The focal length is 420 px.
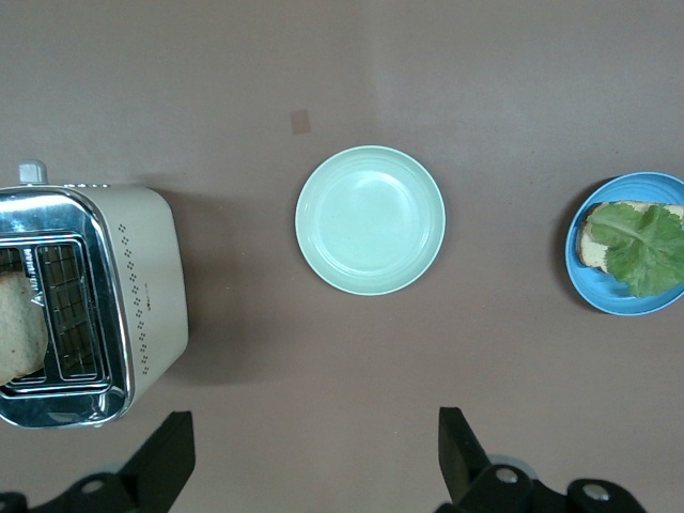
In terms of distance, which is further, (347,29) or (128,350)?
(347,29)

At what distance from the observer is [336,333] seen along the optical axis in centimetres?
60.5

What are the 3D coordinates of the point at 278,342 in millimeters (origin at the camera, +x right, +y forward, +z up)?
(-98, 607, -119)

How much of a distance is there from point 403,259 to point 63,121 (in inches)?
19.41

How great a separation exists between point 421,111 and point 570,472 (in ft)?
1.970

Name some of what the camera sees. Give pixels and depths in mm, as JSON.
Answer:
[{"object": "mint-green plate", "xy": [369, 218], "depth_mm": 567}, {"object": "crinkly green lettuce leaf", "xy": [646, 246], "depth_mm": 541}, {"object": "toaster", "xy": [139, 289], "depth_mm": 446}, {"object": "blue plate", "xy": [621, 305], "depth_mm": 585}]

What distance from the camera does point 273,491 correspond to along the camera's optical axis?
0.652 meters

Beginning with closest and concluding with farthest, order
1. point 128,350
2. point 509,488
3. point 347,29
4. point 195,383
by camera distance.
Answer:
point 509,488 → point 128,350 → point 347,29 → point 195,383

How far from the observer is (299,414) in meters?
0.628

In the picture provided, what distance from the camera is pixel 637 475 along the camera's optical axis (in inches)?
25.63

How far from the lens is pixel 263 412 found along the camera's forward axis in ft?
2.056

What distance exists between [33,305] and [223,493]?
423 mm

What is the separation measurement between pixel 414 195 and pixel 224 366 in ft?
1.211

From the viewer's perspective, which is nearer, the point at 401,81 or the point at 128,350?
the point at 128,350

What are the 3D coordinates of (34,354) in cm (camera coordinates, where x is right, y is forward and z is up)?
(-31.4, 41.5, -9.4)

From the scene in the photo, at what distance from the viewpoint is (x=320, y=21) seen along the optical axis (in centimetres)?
52.9

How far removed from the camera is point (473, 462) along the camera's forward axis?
0.114 metres

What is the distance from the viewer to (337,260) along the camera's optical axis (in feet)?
1.889
